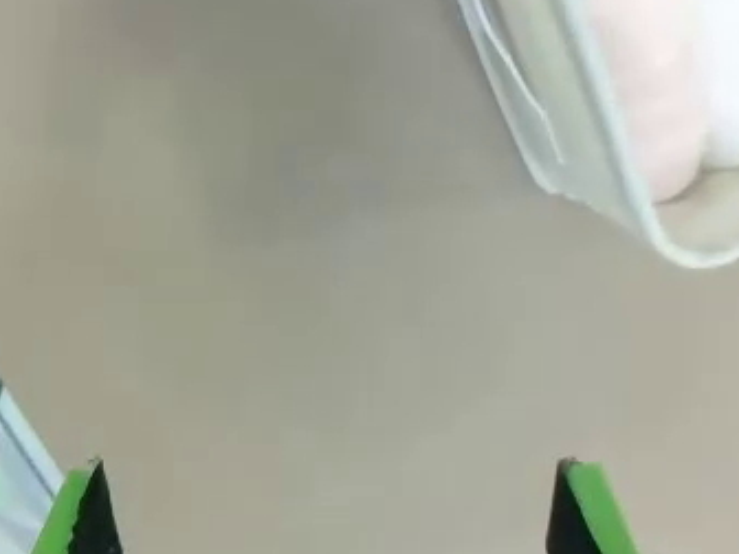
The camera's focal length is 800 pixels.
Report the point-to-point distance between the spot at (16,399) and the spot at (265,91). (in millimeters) Somewhere around 220 millimetres.
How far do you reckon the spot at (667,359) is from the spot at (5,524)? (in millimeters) Straight line: 525 millimetres.
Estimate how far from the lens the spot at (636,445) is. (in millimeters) Estimated at 492 millimetres.
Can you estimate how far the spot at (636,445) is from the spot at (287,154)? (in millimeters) I get 292 millimetres.
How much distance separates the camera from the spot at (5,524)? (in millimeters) I'd say 593 millimetres.
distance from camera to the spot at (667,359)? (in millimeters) Estimated at 471 millimetres.
